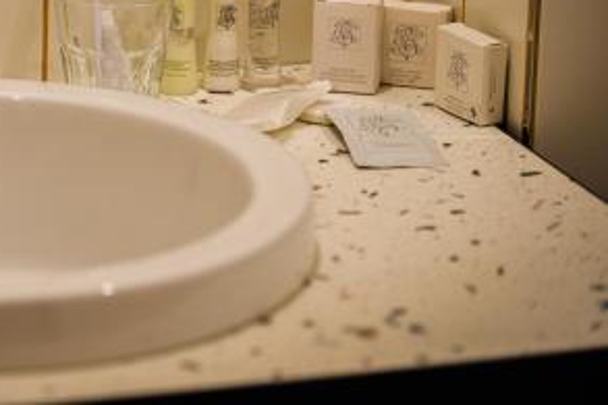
The small toiletry bottle at [181, 25] sits 5 ft from the camera.
Looking through the camera, the soap box at [347, 42] is about 5 ft away.
The white paper sachet at [384, 138] appears at a camera distance of 4 ft.
